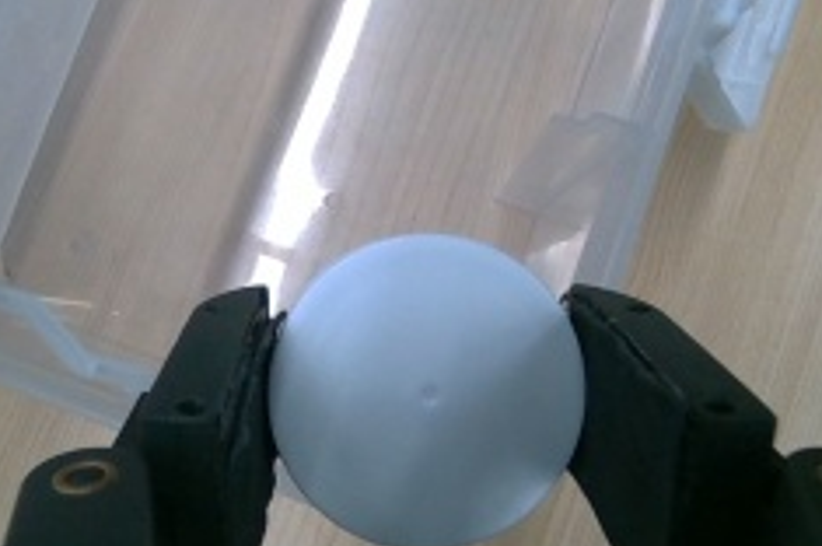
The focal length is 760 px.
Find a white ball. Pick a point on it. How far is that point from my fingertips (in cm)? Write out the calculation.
Where the fingertips would meet: pixel (404, 355), depth: about 11.4 cm
White ball: pixel (428, 379), depth: about 8.8 cm
Ahead = object depth - fingertip depth = 8.8 - 11.4 = -2.6 cm
Right of the fingertips: about 0.1 cm
Down from the fingertips: about 0.1 cm
Straight-line distance = sqrt(ahead^2 + right^2 + down^2) = sqrt((-2.6)^2 + 0.1^2 + 0.1^2) = 2.6 cm
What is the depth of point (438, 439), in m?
0.088
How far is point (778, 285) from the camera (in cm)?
25.8
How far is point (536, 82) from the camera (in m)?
0.266
